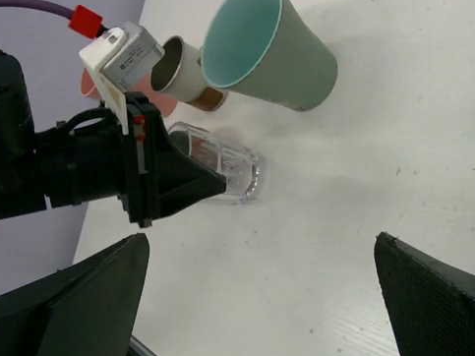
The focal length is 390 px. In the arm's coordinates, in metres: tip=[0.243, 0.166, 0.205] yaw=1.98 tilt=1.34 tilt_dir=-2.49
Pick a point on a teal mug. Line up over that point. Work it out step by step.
Teal mug: pixel (258, 23)
Spot straight below the gripper: (448, 275)
Offset right in the picture ≈ -0.115 m
Offset up in the picture ≈ 0.249 m
Picture right, in the arm's axes = (cos(yaw), sin(yaw)) = (cos(1.98), sin(1.98)) = (-0.398, 0.917)
Picture up, in the arm's axes = (-sin(yaw), cos(yaw)) = (-0.917, -0.398)
Move = offset right · picture right + offset up · picture up = -0.115 · (-0.398, 0.917) + 0.249 · (-0.917, -0.398) = (-0.183, -0.205) m
Goal = tip + move = (0.243, 0.166) + (-0.183, -0.205) = (0.060, -0.039) m
Distance to move = √((-0.183)² + (-0.205)²) = 0.275 m
Lined up before moving (within 0.02 m)? 0.275 ≥ 0.02, so no
